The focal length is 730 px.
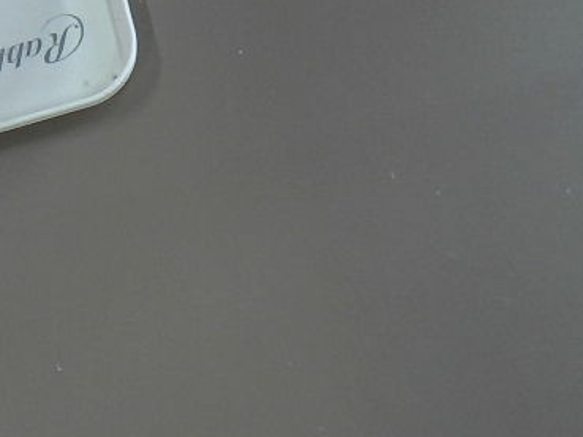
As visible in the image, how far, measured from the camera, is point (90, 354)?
1.287ft

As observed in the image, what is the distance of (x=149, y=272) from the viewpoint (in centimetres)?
40.3

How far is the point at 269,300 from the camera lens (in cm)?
39.9

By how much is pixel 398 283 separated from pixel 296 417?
91 mm

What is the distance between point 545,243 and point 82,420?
0.880 feet

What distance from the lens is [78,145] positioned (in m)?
0.420

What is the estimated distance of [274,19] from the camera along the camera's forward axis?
43.7 centimetres

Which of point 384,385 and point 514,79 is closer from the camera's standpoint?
point 384,385

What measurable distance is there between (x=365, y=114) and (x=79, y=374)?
0.706 feet

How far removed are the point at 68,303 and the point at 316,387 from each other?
144mm

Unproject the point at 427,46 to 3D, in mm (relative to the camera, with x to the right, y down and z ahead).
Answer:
(77, -98, 433)

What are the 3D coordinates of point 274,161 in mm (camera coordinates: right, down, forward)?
(-10, -32, 417)

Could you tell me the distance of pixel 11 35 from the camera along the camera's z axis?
429mm

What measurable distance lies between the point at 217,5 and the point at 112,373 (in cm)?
22.0

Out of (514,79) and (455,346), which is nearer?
(455,346)

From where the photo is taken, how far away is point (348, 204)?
412mm

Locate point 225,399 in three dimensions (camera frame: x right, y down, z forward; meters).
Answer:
(-0.035, 0.097, 0.387)

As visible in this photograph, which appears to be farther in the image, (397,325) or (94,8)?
(94,8)

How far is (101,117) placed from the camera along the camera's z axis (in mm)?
424

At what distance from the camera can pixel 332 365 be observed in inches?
15.40

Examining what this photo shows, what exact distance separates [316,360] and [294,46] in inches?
7.11
